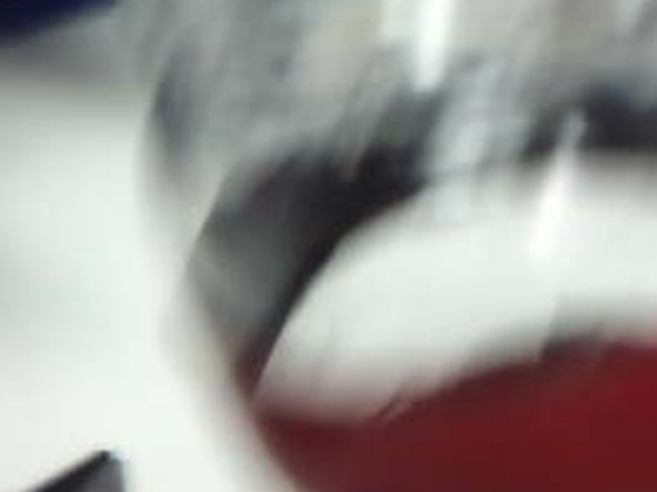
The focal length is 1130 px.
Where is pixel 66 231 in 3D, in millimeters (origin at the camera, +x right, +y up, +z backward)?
(-65, 4, -297)

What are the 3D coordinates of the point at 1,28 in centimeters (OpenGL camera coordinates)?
(-11.7, 7.9, -42.9)

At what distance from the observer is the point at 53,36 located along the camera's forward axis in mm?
416

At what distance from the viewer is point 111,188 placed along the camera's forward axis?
30.9 centimetres

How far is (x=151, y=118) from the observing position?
1.118 feet

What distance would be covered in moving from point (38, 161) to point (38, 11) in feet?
0.390

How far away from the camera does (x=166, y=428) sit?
224 mm

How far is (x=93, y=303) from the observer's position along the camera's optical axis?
266mm

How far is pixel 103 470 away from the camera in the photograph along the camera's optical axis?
0.341ft

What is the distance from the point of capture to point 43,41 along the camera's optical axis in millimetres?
413

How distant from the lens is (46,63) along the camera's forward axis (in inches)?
15.51

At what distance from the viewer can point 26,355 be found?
0.256m

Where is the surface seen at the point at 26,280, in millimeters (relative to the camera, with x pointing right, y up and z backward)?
(-70, -8, -282)
